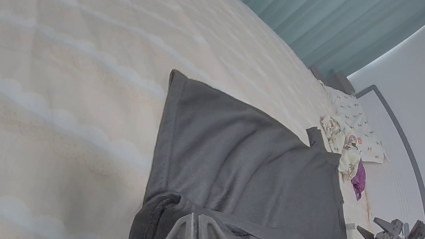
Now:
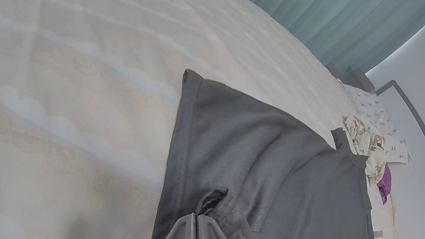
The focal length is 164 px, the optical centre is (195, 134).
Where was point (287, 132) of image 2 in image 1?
[262, 129]
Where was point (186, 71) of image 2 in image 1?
[173, 71]
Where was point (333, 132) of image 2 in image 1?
[308, 130]
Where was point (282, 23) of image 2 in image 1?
[269, 23]
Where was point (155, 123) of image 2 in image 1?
[145, 117]
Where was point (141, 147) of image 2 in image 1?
[132, 137]
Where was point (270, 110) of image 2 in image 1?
[246, 109]
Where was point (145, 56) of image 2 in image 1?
[136, 55]
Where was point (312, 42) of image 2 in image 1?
[297, 43]
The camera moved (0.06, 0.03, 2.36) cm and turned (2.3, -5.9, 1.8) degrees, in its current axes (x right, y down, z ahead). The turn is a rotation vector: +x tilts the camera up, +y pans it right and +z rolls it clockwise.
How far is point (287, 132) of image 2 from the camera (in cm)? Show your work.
Match in image 1: (262, 129)
Lens distortion: too large to triangulate
Depth ≈ 21.4 cm
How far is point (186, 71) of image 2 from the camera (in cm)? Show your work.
Match in image 1: (173, 71)
Lens distortion: small
Corrected for the turn = (173, 71) rotated by (-2.3, 5.9, -1.8) degrees = (188, 79)
Shift in y = 79 - 71 = 8 px, too small to triangulate
Depth ≈ 16.7 cm
